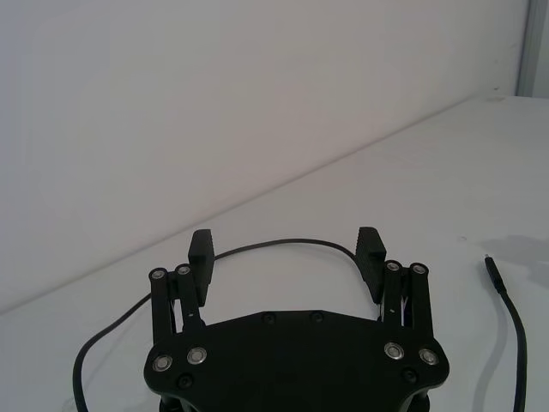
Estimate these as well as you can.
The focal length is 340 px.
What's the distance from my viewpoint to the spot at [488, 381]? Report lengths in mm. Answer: 216 millimetres
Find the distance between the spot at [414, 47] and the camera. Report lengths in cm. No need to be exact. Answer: 60 centimetres
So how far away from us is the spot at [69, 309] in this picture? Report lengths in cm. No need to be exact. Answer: 39 centimetres
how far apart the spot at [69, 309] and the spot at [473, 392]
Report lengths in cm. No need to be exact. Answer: 41 centimetres
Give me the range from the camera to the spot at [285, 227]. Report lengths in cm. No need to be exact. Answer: 44 centimetres
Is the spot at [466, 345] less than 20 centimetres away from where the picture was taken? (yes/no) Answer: no
